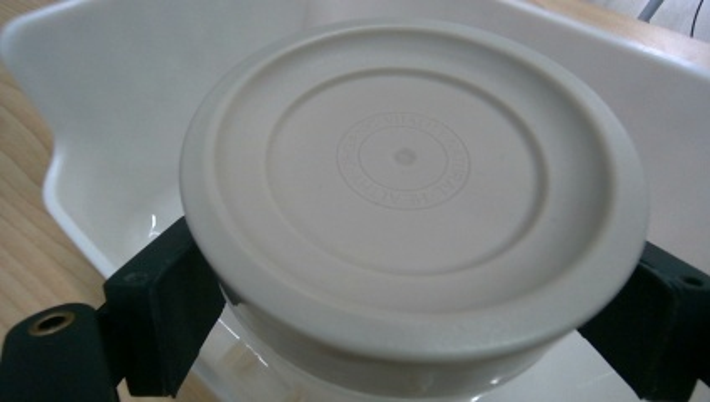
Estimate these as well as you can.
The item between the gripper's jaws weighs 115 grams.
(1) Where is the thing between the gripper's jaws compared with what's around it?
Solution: It is in or just above the white bin.
(2) Which is farther out, the point at 551,223 or the point at 275,371?
Solution: the point at 275,371
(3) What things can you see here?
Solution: I can see a round container with a pale lid, a white plastic bin, a wooden surface and dark gripper fingers.
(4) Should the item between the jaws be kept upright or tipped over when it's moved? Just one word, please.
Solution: Upright
(5) The point at 523,238 vs the point at 163,20, which is nearer the lens?
Solution: the point at 523,238
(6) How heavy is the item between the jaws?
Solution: It weighs 115 grams.
(7) Identify whichever of the tub @ 101,108 and the point at 183,79 lies farther from the camera.
Solution: the point at 183,79
(8) What's the depth of the point at 141,173 in this frame?
Solution: 6.1 inches
